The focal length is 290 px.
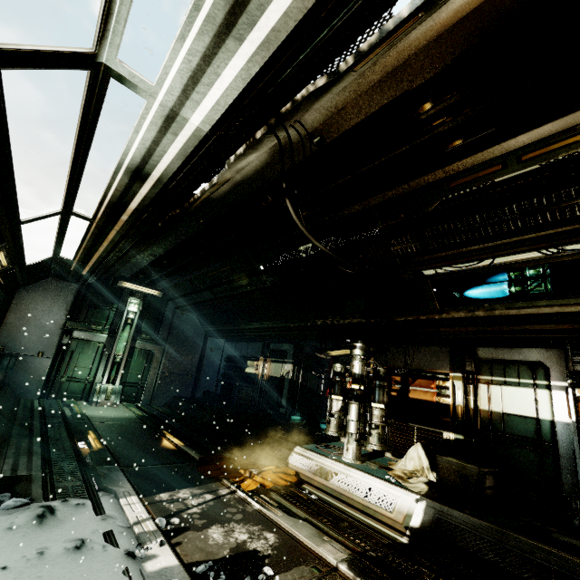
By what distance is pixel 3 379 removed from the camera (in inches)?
328

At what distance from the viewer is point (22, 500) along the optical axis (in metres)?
3.40

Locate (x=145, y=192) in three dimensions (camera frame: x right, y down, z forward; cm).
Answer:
(-201, -135, 403)

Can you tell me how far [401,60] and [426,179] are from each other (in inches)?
67.0

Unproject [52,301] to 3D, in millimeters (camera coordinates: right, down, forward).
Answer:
(-8376, 399, 10211)

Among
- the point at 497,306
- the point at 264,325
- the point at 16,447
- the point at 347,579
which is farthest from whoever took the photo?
the point at 264,325

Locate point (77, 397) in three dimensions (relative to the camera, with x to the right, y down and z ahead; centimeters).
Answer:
(-759, 384, 1036)

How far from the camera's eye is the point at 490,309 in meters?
5.02

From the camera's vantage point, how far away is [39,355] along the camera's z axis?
981 cm

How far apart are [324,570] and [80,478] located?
372 cm

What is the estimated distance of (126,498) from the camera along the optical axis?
153 inches

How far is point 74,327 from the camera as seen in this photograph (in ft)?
34.6

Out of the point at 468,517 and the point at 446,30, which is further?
the point at 468,517

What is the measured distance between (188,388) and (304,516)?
993cm

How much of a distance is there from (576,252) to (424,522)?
4.31 m

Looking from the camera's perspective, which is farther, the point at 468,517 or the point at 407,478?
the point at 407,478

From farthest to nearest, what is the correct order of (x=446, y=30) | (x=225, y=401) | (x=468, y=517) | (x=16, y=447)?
1. (x=225, y=401)
2. (x=16, y=447)
3. (x=468, y=517)
4. (x=446, y=30)

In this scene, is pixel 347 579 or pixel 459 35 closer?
pixel 459 35

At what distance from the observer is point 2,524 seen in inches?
113

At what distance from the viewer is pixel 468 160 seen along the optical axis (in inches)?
138

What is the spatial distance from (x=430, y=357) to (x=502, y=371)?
1405mm

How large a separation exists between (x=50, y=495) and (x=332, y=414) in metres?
4.92

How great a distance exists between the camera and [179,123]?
2771mm
